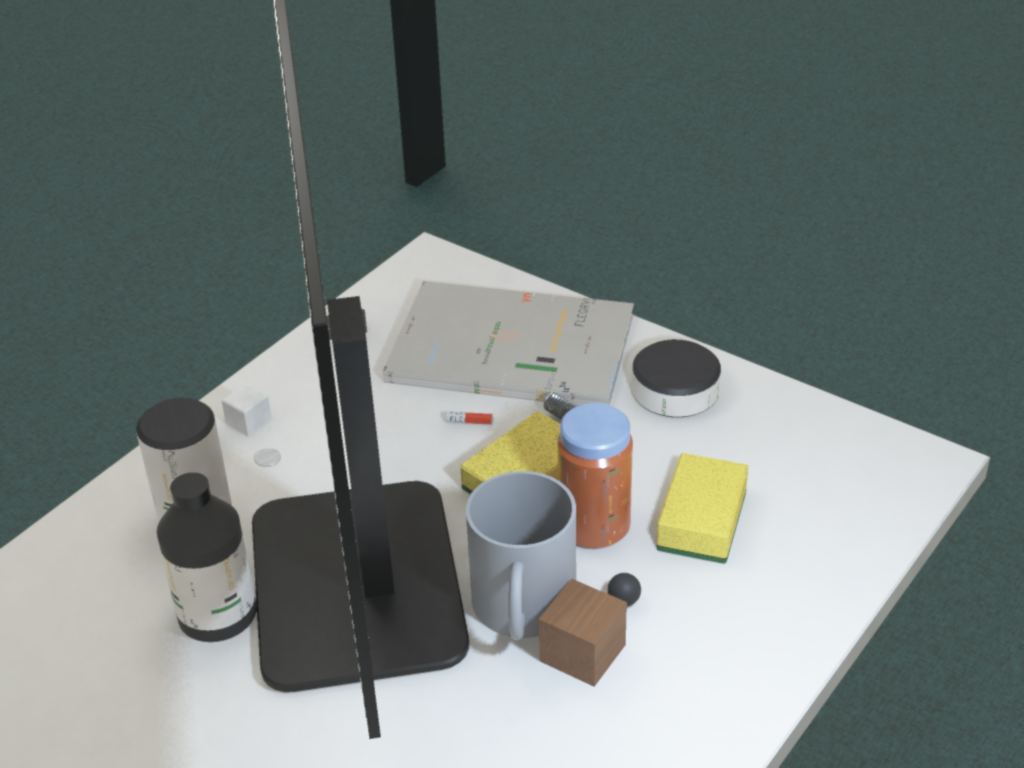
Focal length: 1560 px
What is the distance between the camera and the cube at pixel <582, 632> (feet)? Answer: Approx. 4 feet
What distance separates the battery at pixel <469, 418> from the camera (feet)? Answer: Approx. 5 feet
Let me know the depth of the bottle at pixel <205, 562>. Give it in feet. Answer: Approx. 4 feet
Please tell me the depth of pixel <726, 69> as seen from the camera. Give it in feet. Answer: Approx. 12 feet
